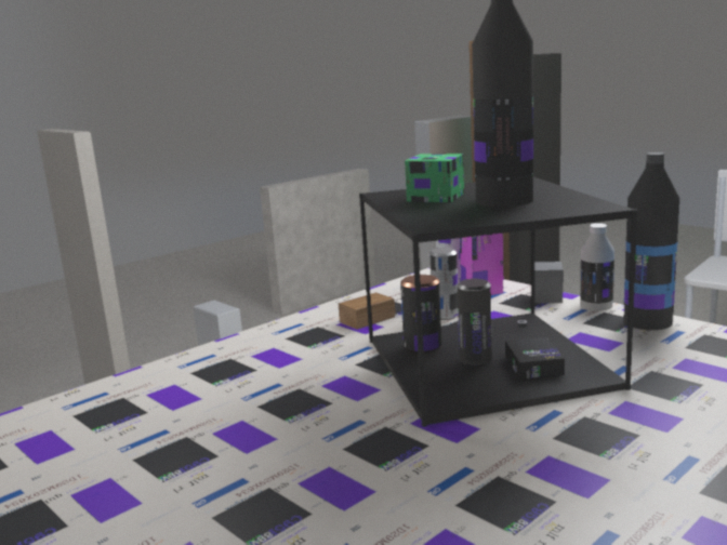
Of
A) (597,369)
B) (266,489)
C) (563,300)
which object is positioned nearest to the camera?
(266,489)

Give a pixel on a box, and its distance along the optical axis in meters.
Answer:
(434, 177), 1.127 meters

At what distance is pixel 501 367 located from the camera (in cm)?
115.7

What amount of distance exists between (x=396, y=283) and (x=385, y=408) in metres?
0.616

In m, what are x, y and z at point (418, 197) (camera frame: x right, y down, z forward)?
(0.086, -0.118, 1.147)

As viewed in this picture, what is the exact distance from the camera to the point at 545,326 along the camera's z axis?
1.314m

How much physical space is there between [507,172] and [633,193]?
1.088ft

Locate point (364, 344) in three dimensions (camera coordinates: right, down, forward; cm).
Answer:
(0.2, 13.0, 132.5)

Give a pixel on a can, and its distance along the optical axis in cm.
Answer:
(448, 279), 138.8 cm

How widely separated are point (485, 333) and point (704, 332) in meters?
0.425

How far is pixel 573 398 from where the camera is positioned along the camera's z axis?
3.471 ft

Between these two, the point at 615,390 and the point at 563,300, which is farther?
the point at 563,300

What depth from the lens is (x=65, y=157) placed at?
221.7 centimetres

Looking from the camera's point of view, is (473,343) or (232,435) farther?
(473,343)

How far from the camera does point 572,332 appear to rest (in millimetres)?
1307

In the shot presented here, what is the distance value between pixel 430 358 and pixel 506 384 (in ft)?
0.523

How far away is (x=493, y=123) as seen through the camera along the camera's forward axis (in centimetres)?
104.3

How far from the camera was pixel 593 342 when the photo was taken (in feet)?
4.122

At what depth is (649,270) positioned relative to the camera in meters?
1.260

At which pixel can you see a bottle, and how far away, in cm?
(597,270), 138.2 cm
